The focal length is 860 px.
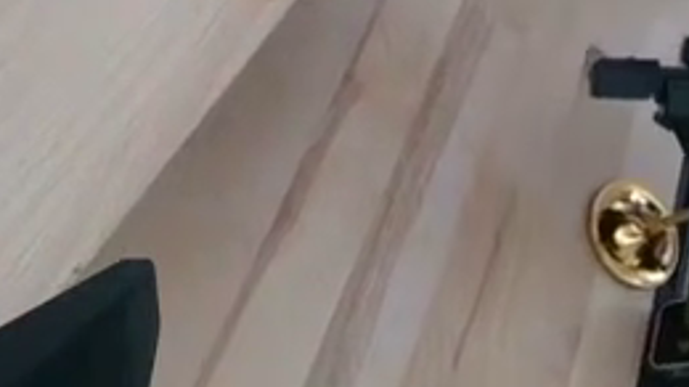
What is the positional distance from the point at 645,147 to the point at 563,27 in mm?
95

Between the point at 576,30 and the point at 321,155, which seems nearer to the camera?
the point at 321,155

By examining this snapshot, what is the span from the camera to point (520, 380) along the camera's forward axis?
0.465 meters

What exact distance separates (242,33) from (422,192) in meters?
0.217

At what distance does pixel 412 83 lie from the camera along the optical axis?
0.491m

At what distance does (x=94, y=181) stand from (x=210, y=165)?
0.591 ft

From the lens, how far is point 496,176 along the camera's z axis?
0.499m

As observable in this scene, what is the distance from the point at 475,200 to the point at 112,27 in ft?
0.910

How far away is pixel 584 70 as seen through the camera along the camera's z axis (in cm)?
55.8

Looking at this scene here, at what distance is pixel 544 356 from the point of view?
47.7 centimetres

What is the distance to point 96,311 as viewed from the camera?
89 millimetres

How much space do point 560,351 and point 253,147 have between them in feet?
0.673

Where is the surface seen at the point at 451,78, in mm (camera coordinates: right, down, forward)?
(63, -69, 506)

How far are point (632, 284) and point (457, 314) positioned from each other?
5.04 inches

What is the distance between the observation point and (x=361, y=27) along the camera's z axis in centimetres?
48.6

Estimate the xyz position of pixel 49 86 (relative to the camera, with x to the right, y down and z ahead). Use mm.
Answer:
(-84, -31, 242)

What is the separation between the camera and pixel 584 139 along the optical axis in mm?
540

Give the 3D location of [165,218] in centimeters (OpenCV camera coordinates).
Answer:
(-8.4, 1.1, 40.2)

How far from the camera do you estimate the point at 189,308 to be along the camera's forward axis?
0.395 m
